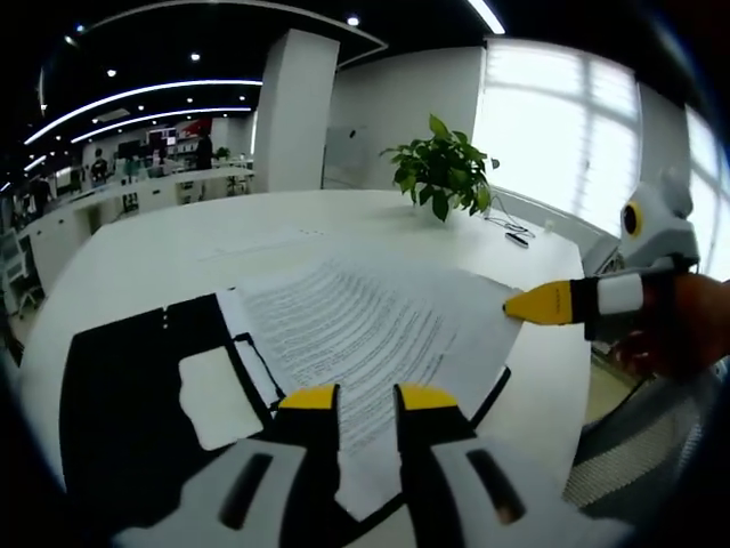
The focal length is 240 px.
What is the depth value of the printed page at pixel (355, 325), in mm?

Approximately 258 millimeters.

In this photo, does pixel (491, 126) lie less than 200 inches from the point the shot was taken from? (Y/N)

Y

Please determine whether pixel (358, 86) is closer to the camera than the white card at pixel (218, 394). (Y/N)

N

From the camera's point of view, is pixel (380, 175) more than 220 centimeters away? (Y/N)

Y

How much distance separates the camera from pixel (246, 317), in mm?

Its depth is about 240 millimeters.

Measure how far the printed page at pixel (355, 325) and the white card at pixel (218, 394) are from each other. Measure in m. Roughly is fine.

Roughly 0.16 meters.

